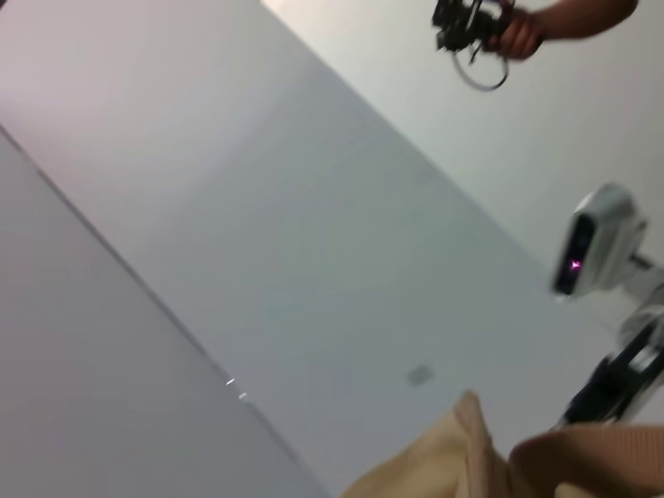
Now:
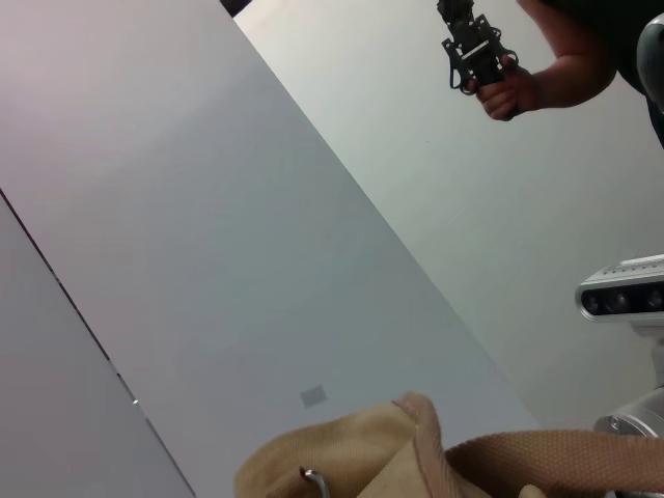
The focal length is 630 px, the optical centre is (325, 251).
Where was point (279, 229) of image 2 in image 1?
[360, 217]
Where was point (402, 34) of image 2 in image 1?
out of view
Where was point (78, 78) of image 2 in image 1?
[142, 101]
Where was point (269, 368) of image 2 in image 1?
[371, 353]
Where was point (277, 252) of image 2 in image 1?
[361, 240]
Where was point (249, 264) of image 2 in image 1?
[335, 255]
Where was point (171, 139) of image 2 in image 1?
[241, 146]
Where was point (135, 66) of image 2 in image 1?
[195, 81]
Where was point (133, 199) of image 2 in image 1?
[214, 209]
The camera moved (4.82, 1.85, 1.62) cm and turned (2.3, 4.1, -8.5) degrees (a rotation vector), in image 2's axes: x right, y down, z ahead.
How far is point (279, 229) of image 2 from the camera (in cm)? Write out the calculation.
In image 1: (360, 217)
Lens distortion: small
Without the rotation = (360, 217) rotated by (-2.3, -4.1, 8.5) degrees = (318, 244)
Parallax in x = 318 - 279 = 39 px
Pixels from centre = 318 - 325 = -7 px
Depth = (focal length * move right - pixels from centre * move ahead) / parallax = (630 * 4.82 - (-7) * 1.62) / 39 = (3036.6 - (-11.34)) / 39 = 3047.94 / 39 = 78.2 cm
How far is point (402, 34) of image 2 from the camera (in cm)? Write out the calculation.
In image 1: out of view, so can't triangulate
Estimated depth: about 239.8 cm
